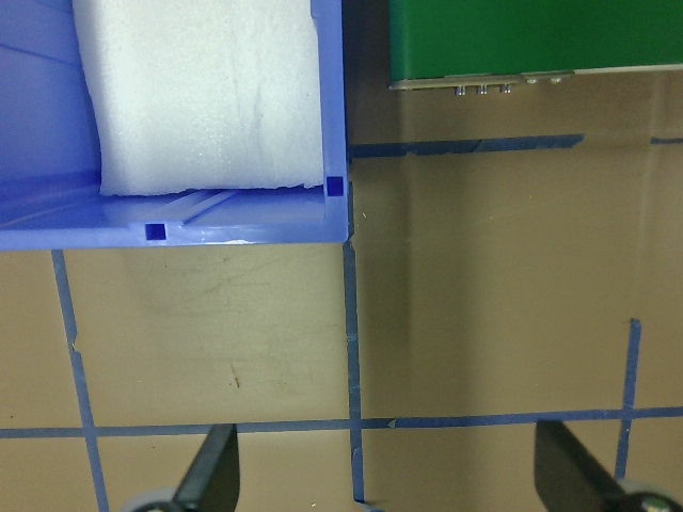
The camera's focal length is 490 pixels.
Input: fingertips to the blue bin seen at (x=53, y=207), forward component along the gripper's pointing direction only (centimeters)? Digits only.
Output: 16.0
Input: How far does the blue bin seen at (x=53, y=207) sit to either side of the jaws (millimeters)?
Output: left: 198
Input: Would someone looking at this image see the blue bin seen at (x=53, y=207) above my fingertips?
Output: yes
